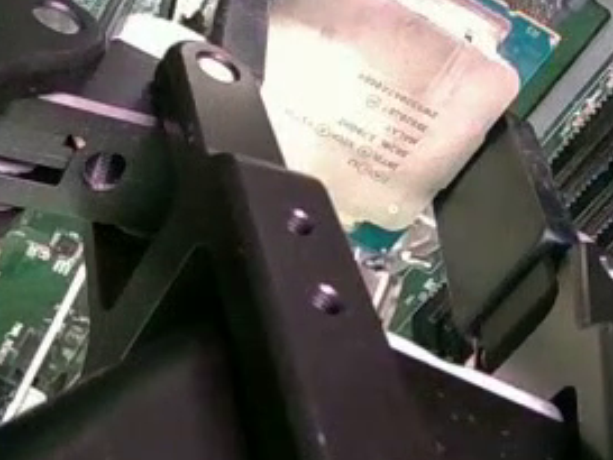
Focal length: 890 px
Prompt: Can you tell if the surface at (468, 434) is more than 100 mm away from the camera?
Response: No

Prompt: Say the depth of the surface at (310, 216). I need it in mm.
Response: 90 mm

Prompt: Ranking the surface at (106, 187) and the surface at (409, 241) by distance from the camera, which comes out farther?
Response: The surface at (409, 241)

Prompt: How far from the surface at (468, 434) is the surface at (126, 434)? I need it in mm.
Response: 35 mm

